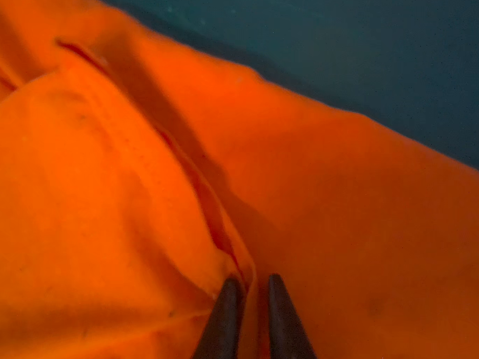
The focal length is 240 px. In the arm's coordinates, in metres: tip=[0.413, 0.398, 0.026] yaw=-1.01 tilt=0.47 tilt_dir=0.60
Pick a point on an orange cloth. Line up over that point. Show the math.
Orange cloth: at (118, 172)
Where the gripper would land: (243, 294)
Gap right in the picture ≈ -0.048 m
Gap up in the picture ≈ 0.046 m
Picture right, in the arm's axes = (cos(yaw), sin(yaw)) = (cos(-1.01), sin(-1.01)) = (0.532, -0.847)
Picture up, in the arm's axes = (-sin(yaw), cos(yaw)) = (0.847, 0.532)
Move = gap right * picture right + gap up * picture up = -0.048 * (0.532, -0.847) + 0.046 * (0.847, 0.532) = (0.013, 0.065) m
Target = tip + move = (0.413, 0.398) + (0.013, 0.065) = (0.426, 0.463) m
Length of the move = sqrt(0.013^2 + 0.065^2) = 0.066 m
Lined up already (within 0.02 m)? 0.066 >= 0.02, so no
